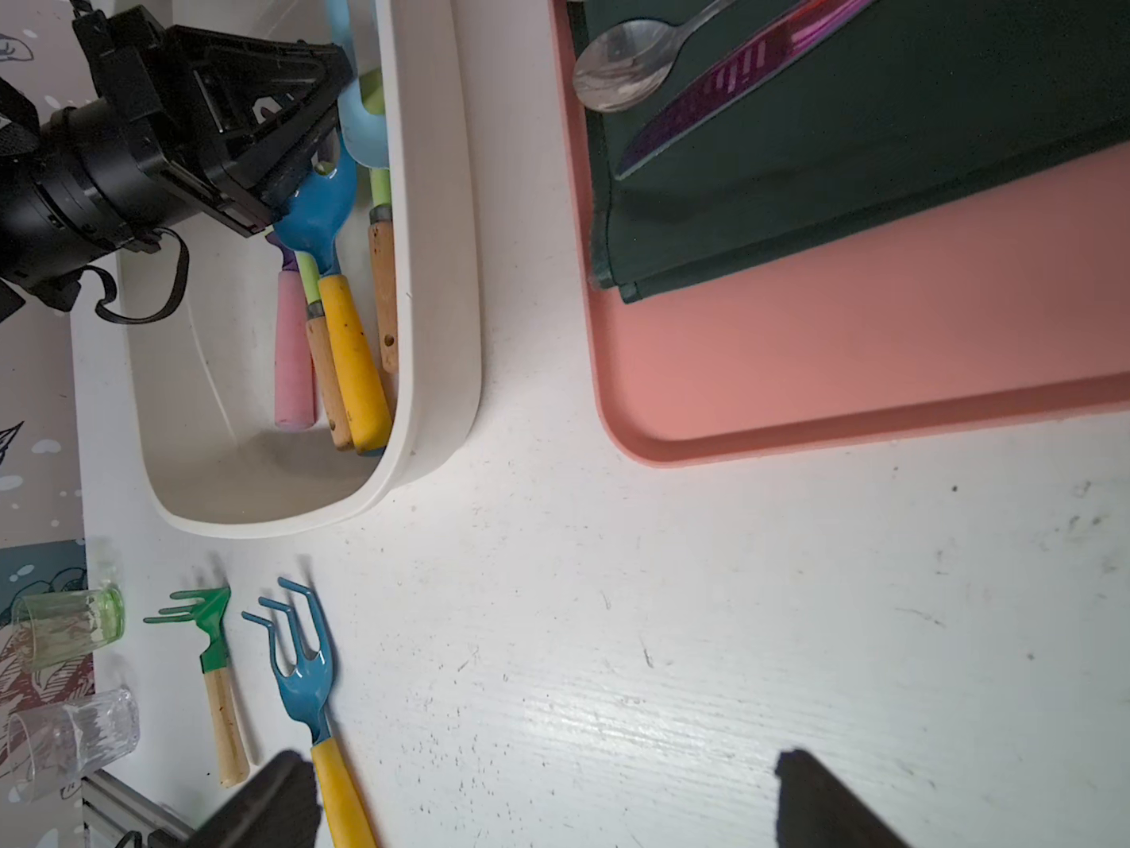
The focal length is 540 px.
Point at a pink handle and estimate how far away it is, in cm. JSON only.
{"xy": [294, 359], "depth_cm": 37.4}
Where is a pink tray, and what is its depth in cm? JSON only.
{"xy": [1099, 286], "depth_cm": 16.9}
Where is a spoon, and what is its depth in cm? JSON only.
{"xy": [622, 67], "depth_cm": 23.3}
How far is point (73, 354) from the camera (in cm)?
64.2
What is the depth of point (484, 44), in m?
0.295
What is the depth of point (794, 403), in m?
0.217
